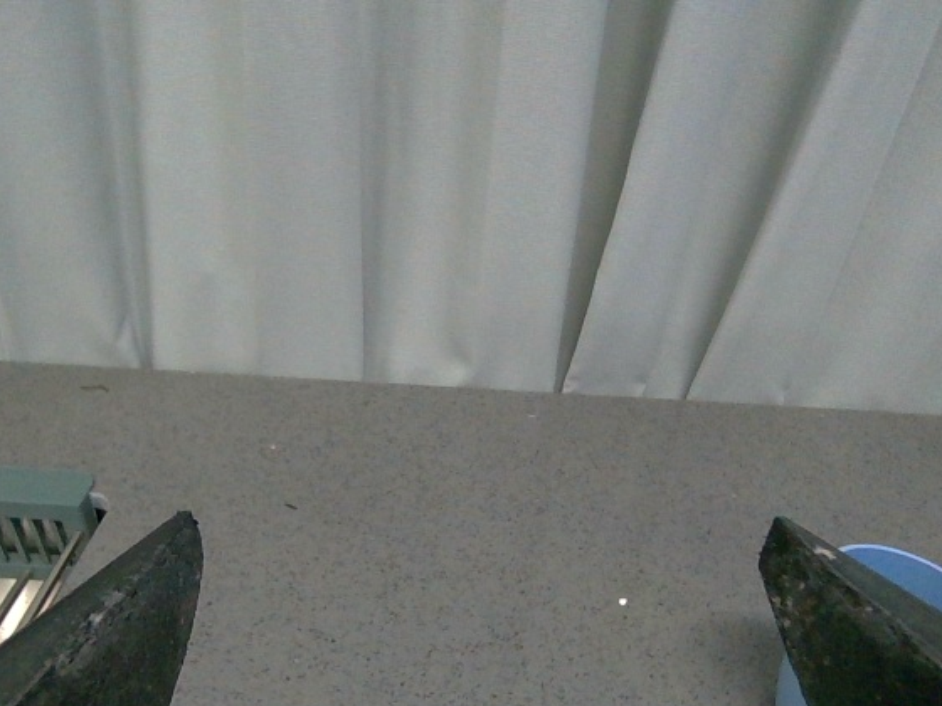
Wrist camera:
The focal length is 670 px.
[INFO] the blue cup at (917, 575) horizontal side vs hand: Right
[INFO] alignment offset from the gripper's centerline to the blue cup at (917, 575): Right: 25.7 cm, down: 18.4 cm
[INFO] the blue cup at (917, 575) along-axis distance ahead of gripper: 18.3 cm
